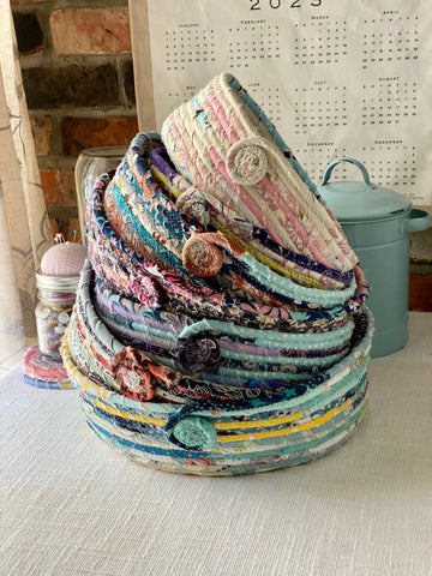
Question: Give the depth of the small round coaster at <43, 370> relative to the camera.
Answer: around 114.9 cm

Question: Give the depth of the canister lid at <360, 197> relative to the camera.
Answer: around 117.4 cm

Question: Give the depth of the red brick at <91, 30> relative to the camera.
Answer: around 147.0 cm

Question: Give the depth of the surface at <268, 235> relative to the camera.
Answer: around 93.5 cm

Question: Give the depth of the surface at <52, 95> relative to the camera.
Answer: around 153.0 cm

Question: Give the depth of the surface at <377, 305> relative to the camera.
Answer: around 120.5 cm

